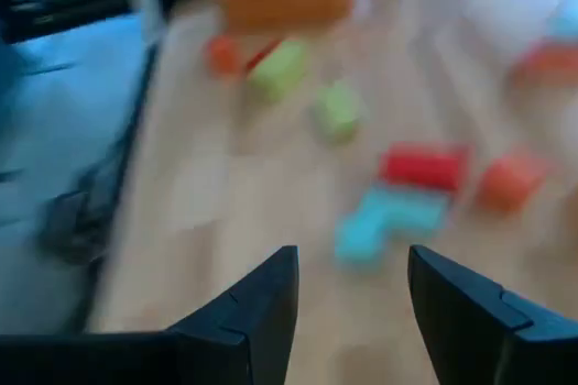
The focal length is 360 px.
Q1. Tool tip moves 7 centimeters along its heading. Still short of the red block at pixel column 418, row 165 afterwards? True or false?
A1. true

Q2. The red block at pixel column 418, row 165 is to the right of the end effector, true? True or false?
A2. true

